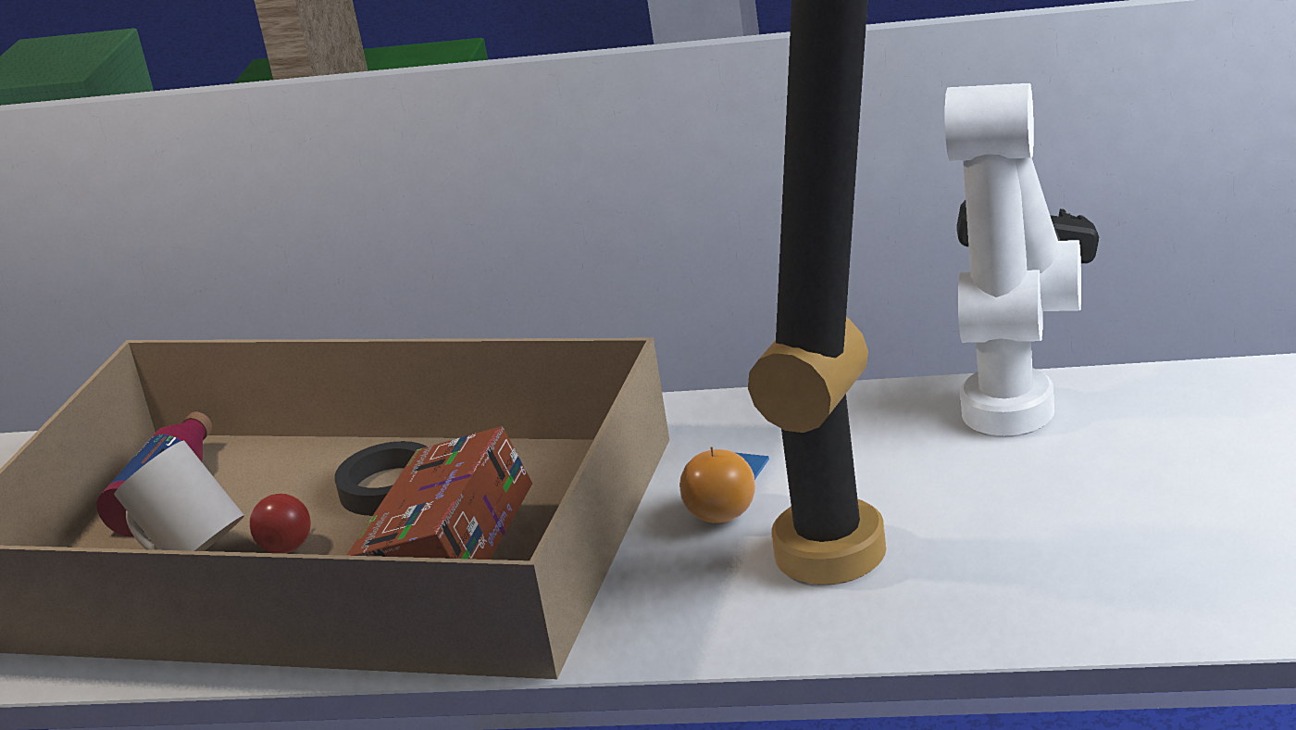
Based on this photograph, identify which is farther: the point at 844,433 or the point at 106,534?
the point at 106,534

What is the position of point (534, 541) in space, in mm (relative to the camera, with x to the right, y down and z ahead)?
(-109, 170, 1945)

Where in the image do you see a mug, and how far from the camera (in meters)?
(177, 503), 1.936 meters

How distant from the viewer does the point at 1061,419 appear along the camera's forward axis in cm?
201.1

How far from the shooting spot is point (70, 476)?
2.089 m

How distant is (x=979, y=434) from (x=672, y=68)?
60.6cm

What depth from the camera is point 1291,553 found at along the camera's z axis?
5.772ft

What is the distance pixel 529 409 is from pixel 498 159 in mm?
433

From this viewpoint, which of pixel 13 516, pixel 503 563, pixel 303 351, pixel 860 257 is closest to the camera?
pixel 503 563

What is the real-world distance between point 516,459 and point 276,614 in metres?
0.295

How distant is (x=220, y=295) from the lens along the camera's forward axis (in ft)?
8.400

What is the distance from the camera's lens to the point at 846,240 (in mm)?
1677

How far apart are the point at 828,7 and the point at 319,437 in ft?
2.888

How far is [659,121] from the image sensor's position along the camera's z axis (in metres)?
2.369

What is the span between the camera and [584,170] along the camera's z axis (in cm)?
241.2

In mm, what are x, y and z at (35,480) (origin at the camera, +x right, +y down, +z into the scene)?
(-615, 116, 2029)

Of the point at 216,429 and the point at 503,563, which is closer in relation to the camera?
the point at 503,563

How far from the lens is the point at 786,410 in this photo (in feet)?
5.727
